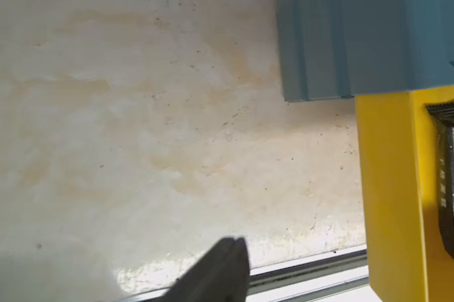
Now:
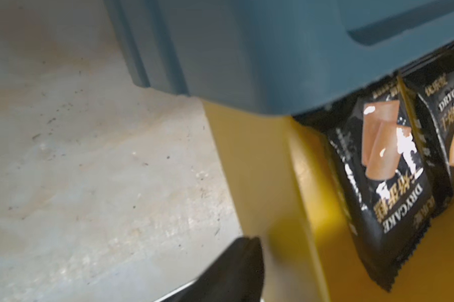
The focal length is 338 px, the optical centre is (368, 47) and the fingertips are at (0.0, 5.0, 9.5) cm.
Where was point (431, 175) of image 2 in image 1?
out of view
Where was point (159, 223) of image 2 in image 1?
[277, 206]
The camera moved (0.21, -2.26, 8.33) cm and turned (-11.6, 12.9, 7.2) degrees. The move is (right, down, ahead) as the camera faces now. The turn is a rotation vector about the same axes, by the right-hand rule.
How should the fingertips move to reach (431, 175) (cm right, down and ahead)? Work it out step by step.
In image 1: out of view, so can't triangulate
Depth ≈ 16.8 cm
Right of the camera ≈ 3.1 cm
Down from the camera ≈ 5.9 cm
Offset = (right, down, depth) - fingertips = (3.1, 5.9, 16.8) - (0.0, 5.0, 9.5) = (3.1, 0.9, 7.3) cm
Between the fingers? no
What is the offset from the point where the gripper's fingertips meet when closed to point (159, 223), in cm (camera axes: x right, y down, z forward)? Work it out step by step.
In image 1: (277, 206)
Lens distortion: small
With the camera's turn undone = (277, 206) rotated by (11.6, -12.9, -7.2) degrees = (217, 152)
Shift in y = 152 - 223 = -71 px
Pixels from centre = 152 - 47 = 105 px
Depth = (focal length * move down - pixels from centre * move ahead) / shift = (338 * (-2.26) - 105 * 8.33) / (-71) = (-763.88 - 874.65) / (-71) = -1638.53 / (-71) = 23.1 cm
Right of the camera ≈ -14.4 cm
Down from the camera ≈ 11.3 cm
Offset = (right, down, depth) - fingertips = (-14.4, 11.3, 23.1) - (0.0, 5.0, 9.5) = (-14.4, 6.3, 13.6) cm
Between the fingers? no
